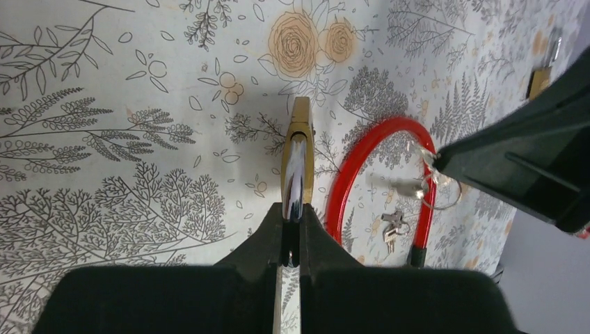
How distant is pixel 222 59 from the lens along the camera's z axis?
0.16 metres

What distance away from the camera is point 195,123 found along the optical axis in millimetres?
161

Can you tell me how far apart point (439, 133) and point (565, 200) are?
18.4 cm

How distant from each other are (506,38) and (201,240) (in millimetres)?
456

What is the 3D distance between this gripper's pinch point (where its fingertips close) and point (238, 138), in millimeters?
59

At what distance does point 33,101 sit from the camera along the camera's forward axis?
0.383 feet

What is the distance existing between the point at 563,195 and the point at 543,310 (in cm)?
77.5

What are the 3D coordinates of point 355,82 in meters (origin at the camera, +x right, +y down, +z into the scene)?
(0.046, -0.068, 0.231)

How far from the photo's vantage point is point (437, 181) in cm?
36.5

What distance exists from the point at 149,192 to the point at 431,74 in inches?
10.90

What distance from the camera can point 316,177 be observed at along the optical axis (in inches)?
9.12

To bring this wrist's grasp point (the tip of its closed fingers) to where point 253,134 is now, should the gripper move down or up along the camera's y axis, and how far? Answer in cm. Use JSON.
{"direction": "up", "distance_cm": 4.1}

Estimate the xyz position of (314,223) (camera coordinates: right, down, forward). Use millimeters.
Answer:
(7, 20, 112)

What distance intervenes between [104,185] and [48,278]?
0.05 m

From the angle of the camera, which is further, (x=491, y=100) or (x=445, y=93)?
(x=491, y=100)

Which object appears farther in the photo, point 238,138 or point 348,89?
point 348,89

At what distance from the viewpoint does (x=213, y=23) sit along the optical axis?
0.501ft

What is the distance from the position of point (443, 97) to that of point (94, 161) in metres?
0.33

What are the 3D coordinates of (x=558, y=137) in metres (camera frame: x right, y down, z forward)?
(0.141, -0.018, 0.159)

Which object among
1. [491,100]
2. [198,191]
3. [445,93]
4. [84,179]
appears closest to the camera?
[84,179]

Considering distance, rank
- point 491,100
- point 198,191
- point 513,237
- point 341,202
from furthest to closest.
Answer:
point 513,237
point 491,100
point 341,202
point 198,191

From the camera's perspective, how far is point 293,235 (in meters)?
0.11

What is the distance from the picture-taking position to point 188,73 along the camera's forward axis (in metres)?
0.15

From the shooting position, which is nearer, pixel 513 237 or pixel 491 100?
pixel 491 100

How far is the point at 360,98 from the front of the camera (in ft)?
0.79

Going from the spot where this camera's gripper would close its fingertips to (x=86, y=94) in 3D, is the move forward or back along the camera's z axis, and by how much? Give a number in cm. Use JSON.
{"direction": "back", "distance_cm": 2.2}

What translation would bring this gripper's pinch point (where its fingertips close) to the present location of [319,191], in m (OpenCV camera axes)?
(0.021, -0.002, 0.089)
